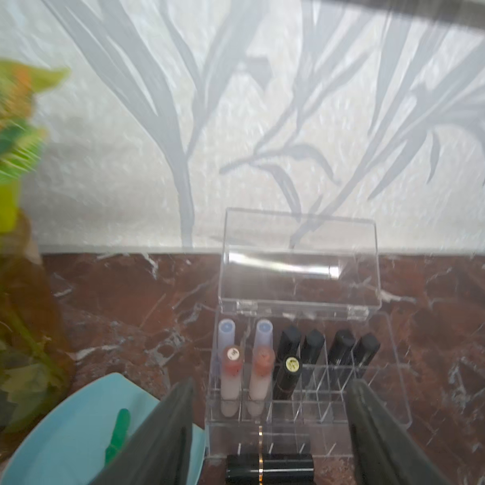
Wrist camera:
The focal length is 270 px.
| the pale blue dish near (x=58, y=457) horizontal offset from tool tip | Left 18.5 centimeters. |
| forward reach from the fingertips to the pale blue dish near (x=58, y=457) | 7.0 centimeters. |
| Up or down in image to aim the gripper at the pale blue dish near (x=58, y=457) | Down. |
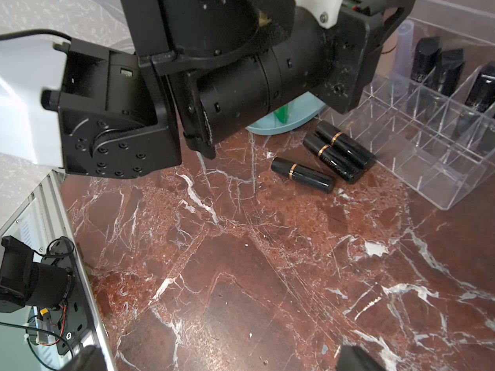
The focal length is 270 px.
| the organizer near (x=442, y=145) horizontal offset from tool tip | Right 23.0 centimeters. |
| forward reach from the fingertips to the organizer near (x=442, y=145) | 21.3 centimeters. |
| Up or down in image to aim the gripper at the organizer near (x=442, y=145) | Up. |
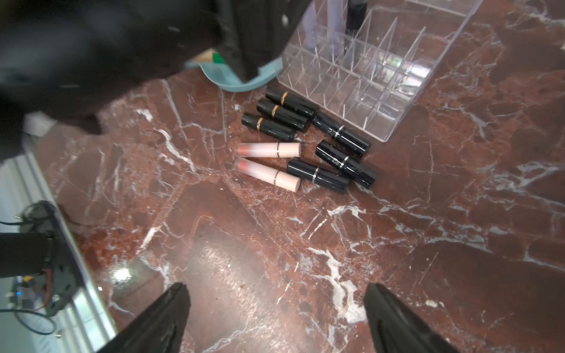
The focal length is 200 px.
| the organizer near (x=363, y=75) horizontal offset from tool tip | Right 11.5 centimeters. |
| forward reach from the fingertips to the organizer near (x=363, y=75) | 23.4 centimeters. |
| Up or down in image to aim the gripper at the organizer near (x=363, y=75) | Up. |
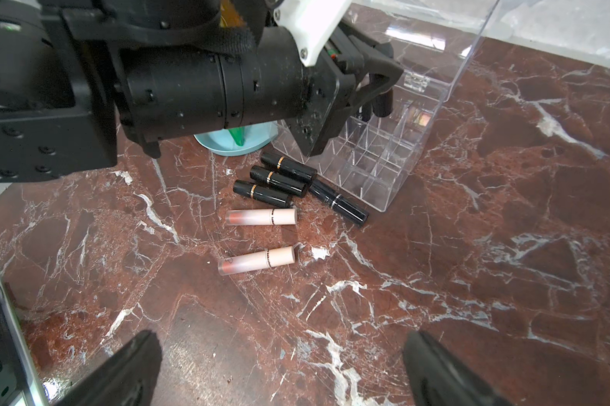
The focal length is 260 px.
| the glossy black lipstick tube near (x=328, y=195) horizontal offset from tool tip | Right 5.5 centimeters. |
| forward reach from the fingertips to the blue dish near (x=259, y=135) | 32.3 centimeters. |
